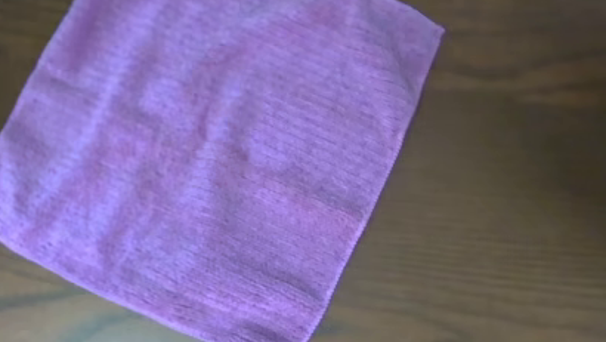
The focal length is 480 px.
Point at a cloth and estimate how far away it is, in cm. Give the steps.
Pixel: (179, 182)
Opposite edges: (45, 51), (373, 205)
Span in the image = sqrt((373 - 45)**2 + (205 - 51)**2) = 362 px
Physical span ~ 29.0 cm
Depth = focal length * physical span / span in the image = 480 * 29.0 / 362 = 38.5 cm
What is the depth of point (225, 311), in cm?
34.4
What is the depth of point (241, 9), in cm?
38.0
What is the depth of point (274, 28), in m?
0.375
